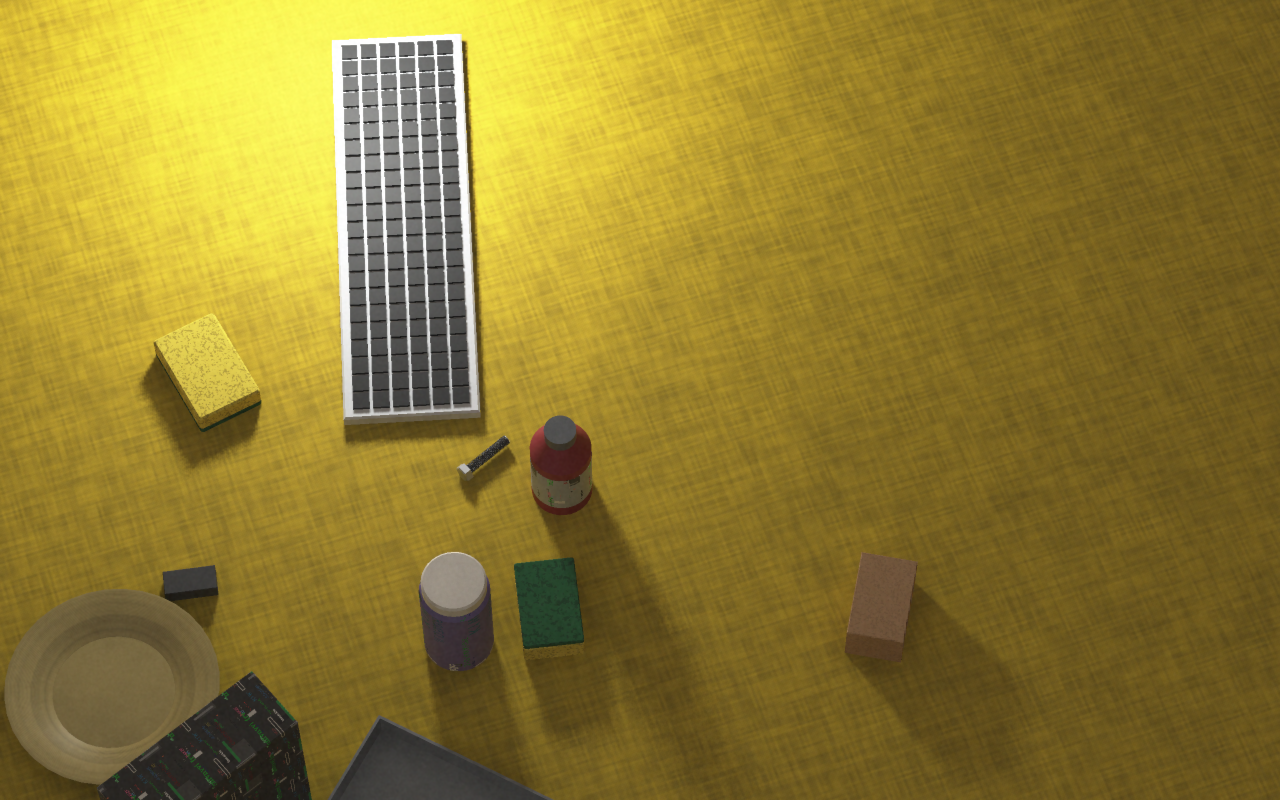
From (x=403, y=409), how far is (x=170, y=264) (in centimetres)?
28.8

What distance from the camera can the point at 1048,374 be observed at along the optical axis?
3807mm

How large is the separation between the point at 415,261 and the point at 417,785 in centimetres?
54.5

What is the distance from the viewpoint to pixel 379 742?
3618mm

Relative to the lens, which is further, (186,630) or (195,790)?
(186,630)

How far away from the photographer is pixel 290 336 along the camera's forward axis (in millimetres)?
3827

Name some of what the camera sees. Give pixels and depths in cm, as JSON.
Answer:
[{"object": "box", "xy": [881, 607], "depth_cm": 363.9}, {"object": "block", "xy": [190, 583], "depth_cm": 368.1}]

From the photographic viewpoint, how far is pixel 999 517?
373.3 centimetres

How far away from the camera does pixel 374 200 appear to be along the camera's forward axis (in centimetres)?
388.1

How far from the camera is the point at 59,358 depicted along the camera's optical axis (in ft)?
12.516

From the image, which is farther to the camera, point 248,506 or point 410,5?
point 410,5

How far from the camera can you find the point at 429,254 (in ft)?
12.636

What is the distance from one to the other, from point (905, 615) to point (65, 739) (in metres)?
0.776

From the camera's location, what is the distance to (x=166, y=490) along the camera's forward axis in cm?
374.6

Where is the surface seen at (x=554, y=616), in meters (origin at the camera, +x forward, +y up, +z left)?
(3.649, -0.199, 0.079)

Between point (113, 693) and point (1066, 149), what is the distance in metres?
1.083

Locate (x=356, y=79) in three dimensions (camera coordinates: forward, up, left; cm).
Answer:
(394.9, 31.9, 28.2)
